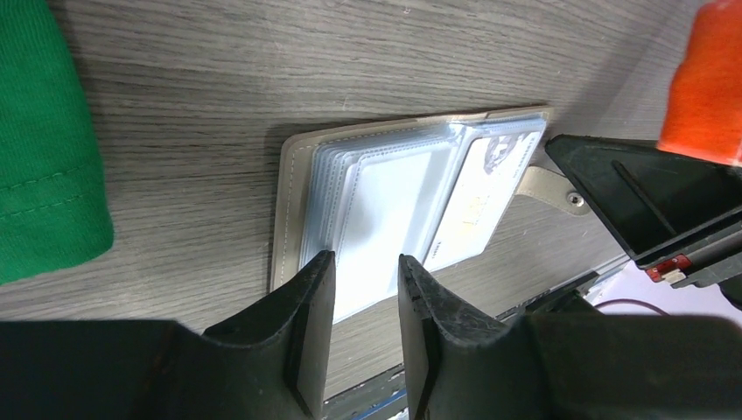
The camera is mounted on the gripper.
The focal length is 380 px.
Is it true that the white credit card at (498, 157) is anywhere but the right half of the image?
no
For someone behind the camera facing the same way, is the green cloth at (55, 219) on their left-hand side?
yes
